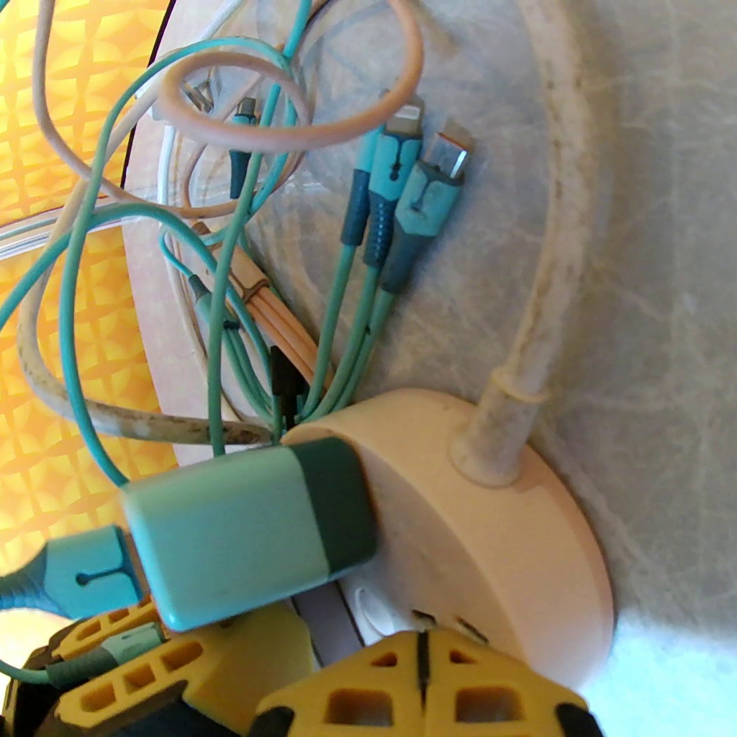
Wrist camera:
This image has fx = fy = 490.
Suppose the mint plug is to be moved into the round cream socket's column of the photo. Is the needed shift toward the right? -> yes
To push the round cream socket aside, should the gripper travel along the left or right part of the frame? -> right
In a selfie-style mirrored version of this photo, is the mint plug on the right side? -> yes
